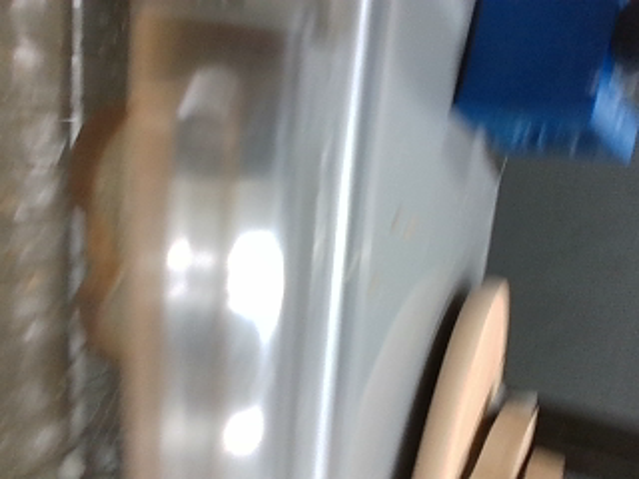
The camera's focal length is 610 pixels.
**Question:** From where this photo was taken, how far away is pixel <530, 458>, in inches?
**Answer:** 9.5

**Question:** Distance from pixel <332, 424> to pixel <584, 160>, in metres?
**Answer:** 0.333

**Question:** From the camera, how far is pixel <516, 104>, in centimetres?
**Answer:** 16.7

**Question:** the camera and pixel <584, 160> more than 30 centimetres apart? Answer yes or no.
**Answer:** Yes.

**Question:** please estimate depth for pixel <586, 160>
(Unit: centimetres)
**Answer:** 41.1

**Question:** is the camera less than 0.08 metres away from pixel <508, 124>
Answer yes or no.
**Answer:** No.

